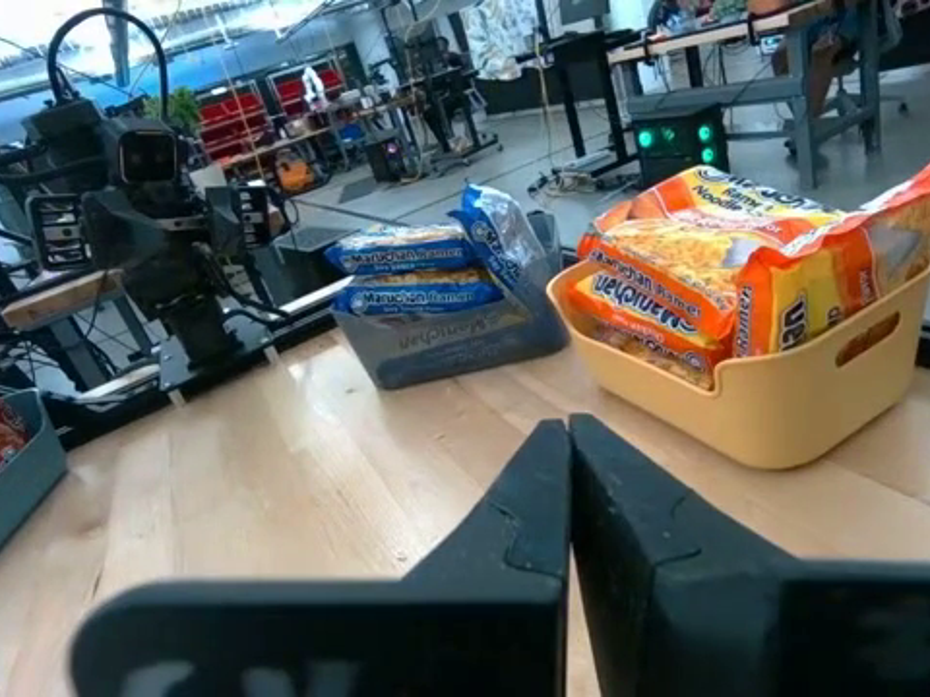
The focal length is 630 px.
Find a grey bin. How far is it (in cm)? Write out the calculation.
Pixel: (433, 347)
Edge pixels: (366, 369), (549, 279)
Size in the image = √((549 − 366)² + (369 − 279)²) = 204 px
Actual size ≈ 17.2 cm
Distance from the camera = focal length × actual size ÷ size in the image = 630 × 17.2 ÷ 204 = 53.1 cm
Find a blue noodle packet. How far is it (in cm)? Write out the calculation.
Pixel: (386, 248)
Edge pixels: (328, 249), (471, 249)
Size in the image = 471 − 328 = 143 px
Actual size ≈ 12.3 cm
Distance from the camera = focal length × actual size ÷ size in the image = 630 × 12.3 ÷ 143 = 54.2 cm
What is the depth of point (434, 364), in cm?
53.1
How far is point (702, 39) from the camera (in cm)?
277.1
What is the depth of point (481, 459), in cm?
40.6
